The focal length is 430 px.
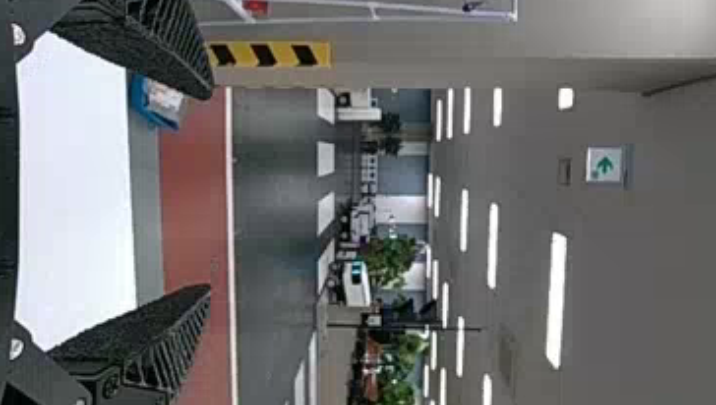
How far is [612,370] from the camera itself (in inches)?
116.66

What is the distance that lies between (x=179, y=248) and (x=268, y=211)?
5.564 ft

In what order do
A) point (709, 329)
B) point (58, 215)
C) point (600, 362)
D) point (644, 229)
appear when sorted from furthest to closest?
1. point (600, 362)
2. point (644, 229)
3. point (709, 329)
4. point (58, 215)

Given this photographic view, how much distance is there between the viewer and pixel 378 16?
1.73 m

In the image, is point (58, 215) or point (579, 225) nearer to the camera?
point (58, 215)

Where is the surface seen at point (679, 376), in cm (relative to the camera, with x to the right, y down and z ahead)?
(177.7, 96.4, 228.3)

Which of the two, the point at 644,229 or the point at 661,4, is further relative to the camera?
the point at 644,229

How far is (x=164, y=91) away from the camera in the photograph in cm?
185.5

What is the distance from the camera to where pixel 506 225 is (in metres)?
5.70

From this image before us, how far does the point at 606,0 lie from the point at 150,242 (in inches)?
92.52

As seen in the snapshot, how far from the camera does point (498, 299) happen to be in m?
6.08

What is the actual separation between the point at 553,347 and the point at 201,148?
3532mm

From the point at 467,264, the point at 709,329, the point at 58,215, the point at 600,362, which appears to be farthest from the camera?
the point at 467,264

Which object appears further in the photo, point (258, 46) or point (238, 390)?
point (238, 390)

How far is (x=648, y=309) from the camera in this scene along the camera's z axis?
2.56 metres

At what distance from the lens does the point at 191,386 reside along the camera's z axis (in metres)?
2.54

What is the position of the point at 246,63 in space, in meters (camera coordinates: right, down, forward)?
(-0.517, -0.648, 1.990)

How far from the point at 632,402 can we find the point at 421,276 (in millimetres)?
8606

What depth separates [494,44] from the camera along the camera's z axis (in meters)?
1.85

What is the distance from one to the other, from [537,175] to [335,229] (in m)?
5.00

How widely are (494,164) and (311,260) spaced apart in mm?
3078

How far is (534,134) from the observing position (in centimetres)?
465.3

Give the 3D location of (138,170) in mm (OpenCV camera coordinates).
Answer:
(-973, -146, 1924)
